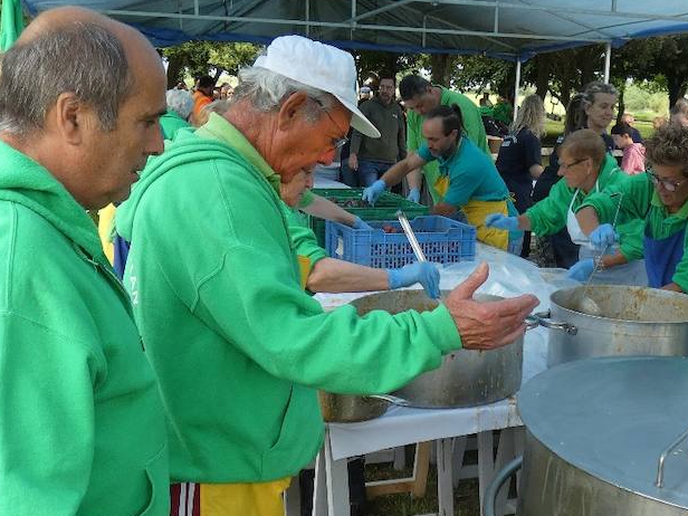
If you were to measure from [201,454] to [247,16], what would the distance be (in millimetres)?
12313

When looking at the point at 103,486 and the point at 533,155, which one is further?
the point at 533,155

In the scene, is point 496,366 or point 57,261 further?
point 496,366

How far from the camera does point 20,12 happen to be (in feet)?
26.0

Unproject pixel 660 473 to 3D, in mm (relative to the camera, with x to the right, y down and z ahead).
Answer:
(545, 370, 1362)

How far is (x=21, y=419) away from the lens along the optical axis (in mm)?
1069

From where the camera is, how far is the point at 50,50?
1.23m

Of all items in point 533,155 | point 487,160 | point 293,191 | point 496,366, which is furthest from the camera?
point 533,155

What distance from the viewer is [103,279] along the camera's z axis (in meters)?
1.29

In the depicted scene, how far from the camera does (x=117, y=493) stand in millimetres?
1254

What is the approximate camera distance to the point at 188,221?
1.57 meters

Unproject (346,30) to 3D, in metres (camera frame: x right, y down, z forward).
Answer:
(0.11, -3.87, 14.81)

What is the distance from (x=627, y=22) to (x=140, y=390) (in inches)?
439

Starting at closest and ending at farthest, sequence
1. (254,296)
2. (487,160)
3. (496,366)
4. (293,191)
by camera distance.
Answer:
(254,296) < (496,366) < (293,191) < (487,160)

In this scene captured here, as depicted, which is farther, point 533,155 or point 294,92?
point 533,155

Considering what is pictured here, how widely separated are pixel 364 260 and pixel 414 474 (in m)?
1.03

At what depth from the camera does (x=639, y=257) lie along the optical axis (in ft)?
11.7

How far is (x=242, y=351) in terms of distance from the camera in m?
1.59

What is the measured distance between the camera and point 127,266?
174cm

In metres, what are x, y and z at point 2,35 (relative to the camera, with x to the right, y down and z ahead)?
(-2.49, -1.64, 6.81)

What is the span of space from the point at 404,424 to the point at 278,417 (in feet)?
2.70

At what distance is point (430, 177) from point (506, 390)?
10.0ft

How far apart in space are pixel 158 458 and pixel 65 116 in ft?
1.69
